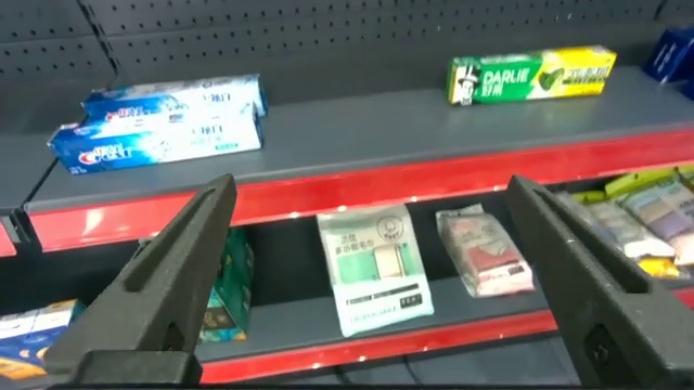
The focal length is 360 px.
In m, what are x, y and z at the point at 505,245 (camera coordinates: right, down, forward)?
(0.330, 0.093, 0.736)

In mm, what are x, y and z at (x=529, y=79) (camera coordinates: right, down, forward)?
(209, -139, 405)

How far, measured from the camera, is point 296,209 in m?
0.351

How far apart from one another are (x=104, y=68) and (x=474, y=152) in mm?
579

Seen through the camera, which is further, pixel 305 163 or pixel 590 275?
pixel 305 163

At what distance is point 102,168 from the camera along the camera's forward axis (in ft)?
1.223

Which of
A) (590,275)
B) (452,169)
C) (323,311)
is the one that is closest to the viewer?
(590,275)

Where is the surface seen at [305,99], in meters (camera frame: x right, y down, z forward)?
(-0.054, -0.131, 0.457)

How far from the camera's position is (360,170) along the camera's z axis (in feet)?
1.135

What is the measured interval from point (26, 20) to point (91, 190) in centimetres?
35.6

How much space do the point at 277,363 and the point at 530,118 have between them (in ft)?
1.953

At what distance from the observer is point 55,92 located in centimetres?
52.2

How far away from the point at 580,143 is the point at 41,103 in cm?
68.6

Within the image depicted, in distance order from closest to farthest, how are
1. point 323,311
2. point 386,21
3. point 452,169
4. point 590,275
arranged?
point 590,275 < point 452,169 < point 386,21 < point 323,311

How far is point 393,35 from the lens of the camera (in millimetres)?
571

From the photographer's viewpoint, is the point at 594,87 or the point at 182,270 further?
the point at 594,87

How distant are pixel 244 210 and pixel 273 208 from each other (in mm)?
28

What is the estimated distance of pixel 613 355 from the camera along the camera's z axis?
77 mm

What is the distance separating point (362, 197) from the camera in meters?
0.353

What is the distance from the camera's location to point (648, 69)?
0.455 meters

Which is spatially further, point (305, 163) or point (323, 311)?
point (323, 311)

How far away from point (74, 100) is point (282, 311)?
1.653ft

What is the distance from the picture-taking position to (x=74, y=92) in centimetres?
51.8
